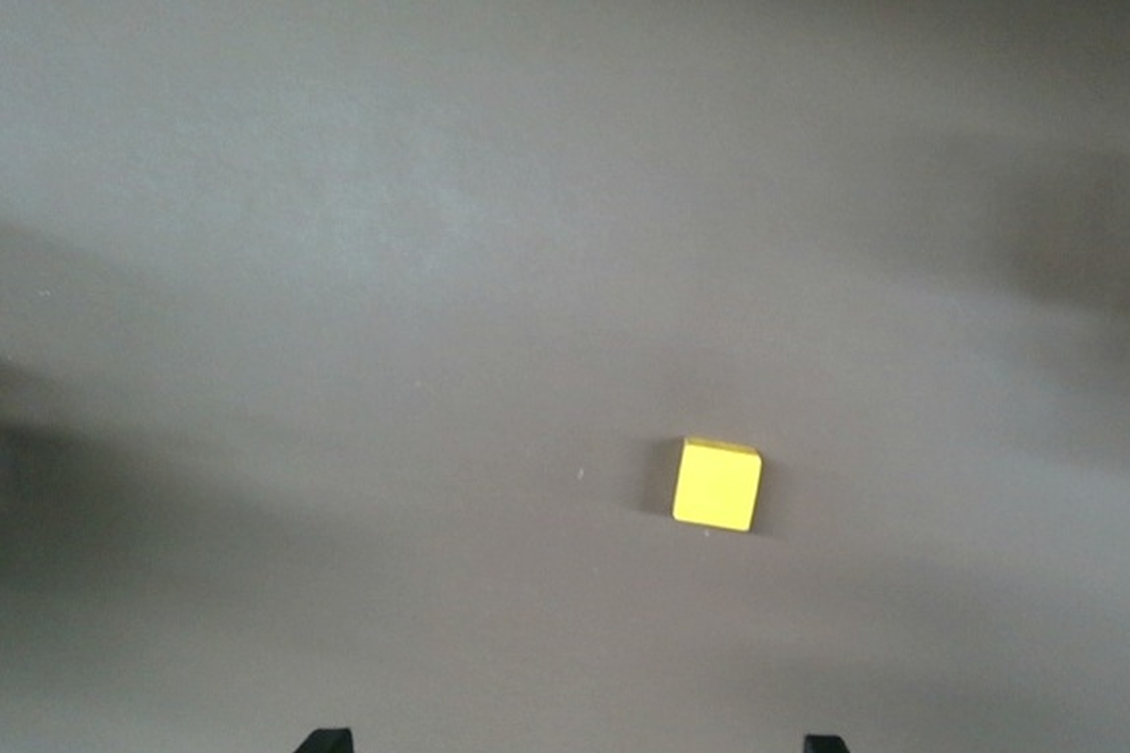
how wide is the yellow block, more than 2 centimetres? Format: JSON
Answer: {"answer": true}
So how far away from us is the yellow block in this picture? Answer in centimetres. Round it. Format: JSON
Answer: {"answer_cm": 49}
